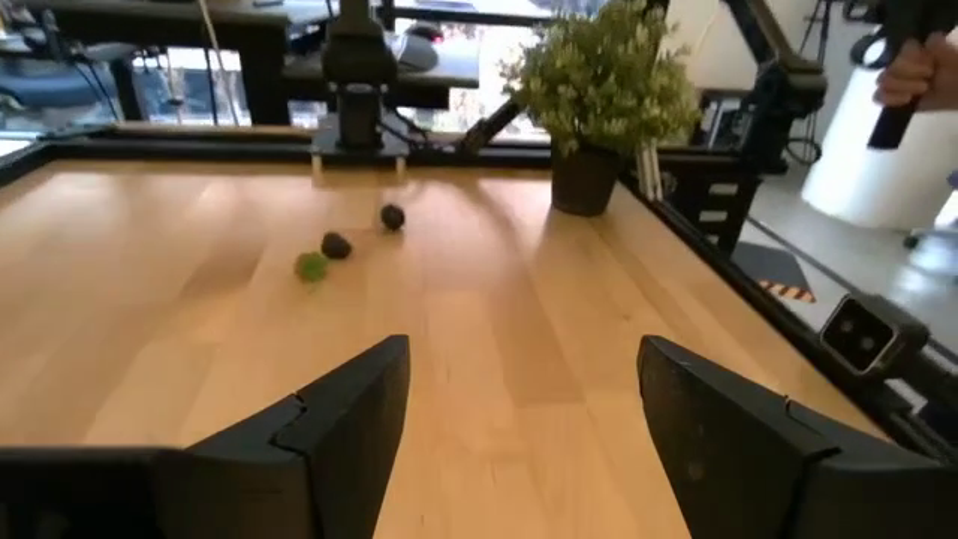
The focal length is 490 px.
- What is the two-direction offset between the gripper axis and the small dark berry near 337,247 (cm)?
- 14.2 centimetres to the left and 7.0 centimetres down
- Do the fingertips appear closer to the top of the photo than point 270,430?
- yes
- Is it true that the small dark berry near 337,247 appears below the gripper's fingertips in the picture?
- no
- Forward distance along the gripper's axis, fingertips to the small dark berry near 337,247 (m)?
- 0.317 metres
